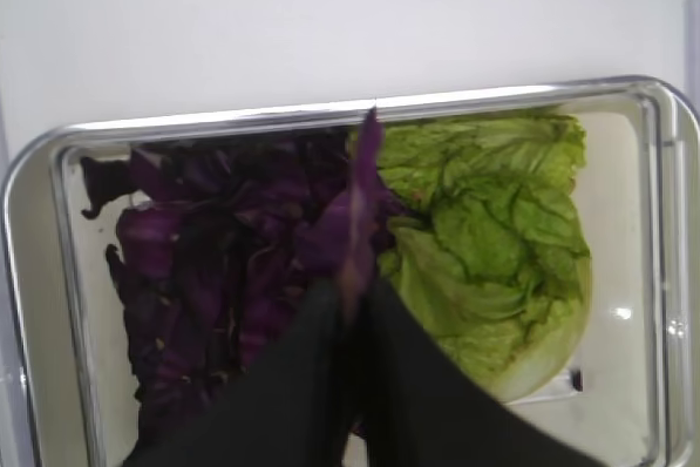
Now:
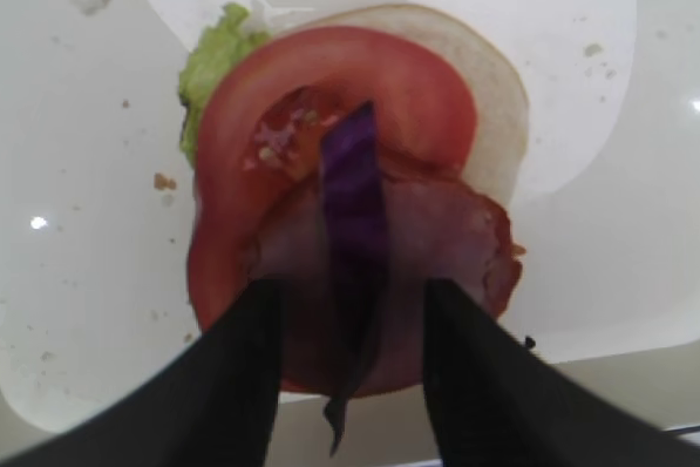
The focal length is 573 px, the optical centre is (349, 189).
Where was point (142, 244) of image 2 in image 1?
out of view
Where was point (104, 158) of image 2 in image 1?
out of view
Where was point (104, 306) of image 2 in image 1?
out of view
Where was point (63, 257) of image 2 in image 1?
out of view
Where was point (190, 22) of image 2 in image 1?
out of view
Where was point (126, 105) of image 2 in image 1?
out of view
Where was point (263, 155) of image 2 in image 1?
out of view
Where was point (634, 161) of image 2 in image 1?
out of view
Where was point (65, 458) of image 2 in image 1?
on the gripper
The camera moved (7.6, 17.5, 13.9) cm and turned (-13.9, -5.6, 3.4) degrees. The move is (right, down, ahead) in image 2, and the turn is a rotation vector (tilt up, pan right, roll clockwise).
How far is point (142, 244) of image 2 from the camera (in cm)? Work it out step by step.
Match in image 1: out of view, so can't triangulate
Depth ≈ 16.9 cm
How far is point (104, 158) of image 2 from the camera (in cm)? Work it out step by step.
Match in image 1: out of view, so can't triangulate
Depth ≈ 16.0 cm
